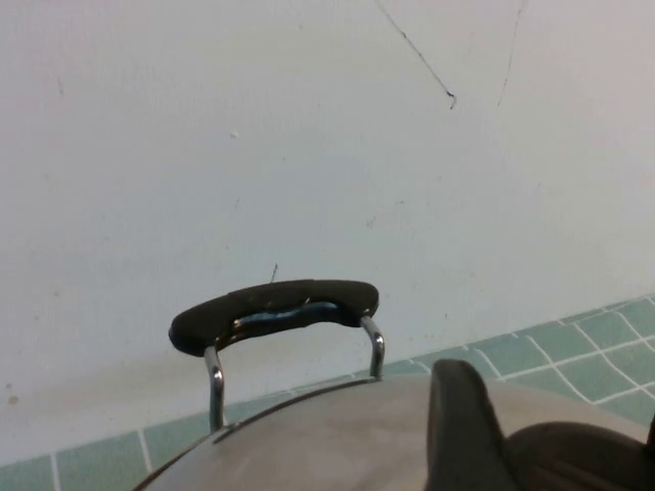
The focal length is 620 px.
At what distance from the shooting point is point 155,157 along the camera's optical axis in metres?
0.32

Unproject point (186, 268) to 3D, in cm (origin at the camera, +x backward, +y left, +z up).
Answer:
(-36.5, 8.1, -0.9)

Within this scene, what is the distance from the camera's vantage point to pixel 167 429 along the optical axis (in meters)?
0.42

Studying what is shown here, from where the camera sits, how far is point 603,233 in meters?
0.50

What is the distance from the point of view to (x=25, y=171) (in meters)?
0.30

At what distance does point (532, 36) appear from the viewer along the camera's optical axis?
0.38 m

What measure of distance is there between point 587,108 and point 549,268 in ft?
0.44

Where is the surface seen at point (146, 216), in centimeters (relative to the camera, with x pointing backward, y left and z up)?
(-33.9, 9.7, 2.0)

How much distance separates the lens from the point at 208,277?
0.37 m

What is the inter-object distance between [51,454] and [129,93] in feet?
0.78

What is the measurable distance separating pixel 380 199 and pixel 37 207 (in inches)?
7.78

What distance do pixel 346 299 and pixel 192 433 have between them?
0.768 ft

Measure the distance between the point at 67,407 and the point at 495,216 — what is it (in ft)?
1.02

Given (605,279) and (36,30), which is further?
(605,279)

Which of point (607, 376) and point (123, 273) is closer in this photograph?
point (123, 273)

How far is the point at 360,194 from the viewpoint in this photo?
387 millimetres

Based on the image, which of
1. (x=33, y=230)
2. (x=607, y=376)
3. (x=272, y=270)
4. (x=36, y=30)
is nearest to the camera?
(x=36, y=30)

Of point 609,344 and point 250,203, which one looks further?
point 609,344

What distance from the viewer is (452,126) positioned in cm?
38.6

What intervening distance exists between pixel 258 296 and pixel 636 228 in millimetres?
407

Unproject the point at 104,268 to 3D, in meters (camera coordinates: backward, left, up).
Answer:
(-0.344, 0.121, -0.008)

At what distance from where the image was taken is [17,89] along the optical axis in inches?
11.07

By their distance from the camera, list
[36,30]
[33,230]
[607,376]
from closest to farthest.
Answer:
[36,30], [33,230], [607,376]
